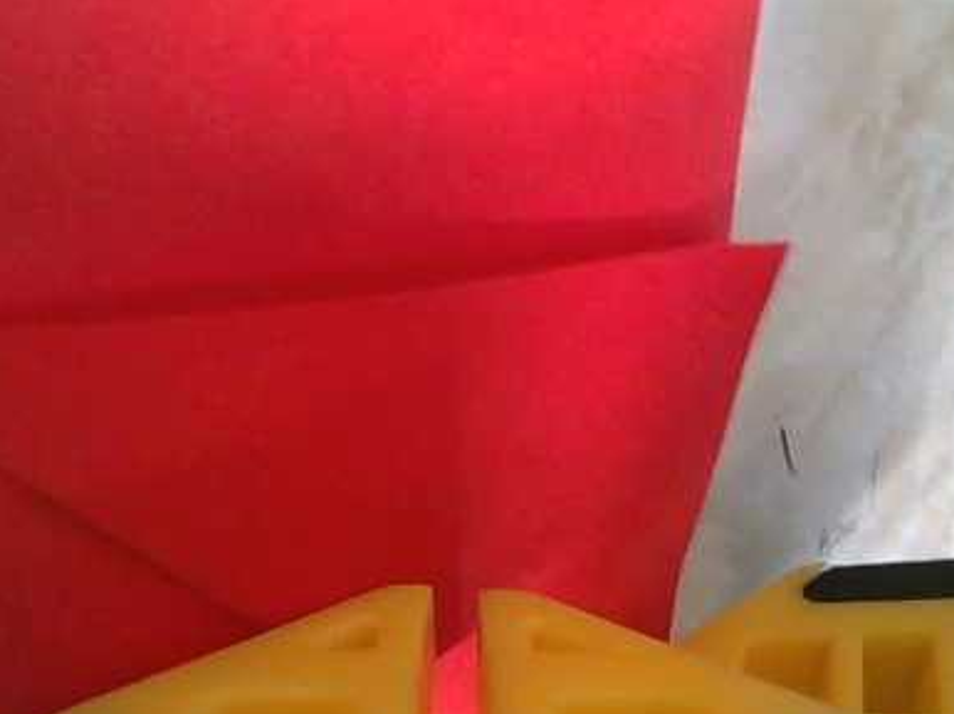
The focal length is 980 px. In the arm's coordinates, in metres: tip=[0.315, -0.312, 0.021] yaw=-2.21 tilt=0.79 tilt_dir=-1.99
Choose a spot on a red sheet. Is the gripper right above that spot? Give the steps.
Red sheet: at (238, 60)
Spot straight below the gripper: (424, 611)
Gap right in the picture ≈ -0.017 m
Gap up in the picture ≈ 0.055 m
Picture right, in the arm's axes = (cos(yaw), sin(yaw)) = (cos(-2.21), sin(-2.21)) = (-0.597, -0.803)
Picture up, in the arm's axes = (-sin(yaw), cos(yaw)) = (0.803, -0.597)
Move = gap right * picture right + gap up * picture up = -0.017 * (-0.597, -0.803) + 0.055 * (0.803, -0.597) = (0.054, -0.019) m
Goal = tip + move = (0.315, -0.312) + (0.054, -0.019) = (0.369, -0.331) m
Length of the move = sqrt(0.054^2 + (-0.019)^2) = 0.057 m
Lined up (within 0.02 m)? 0.057 >= 0.02, so no
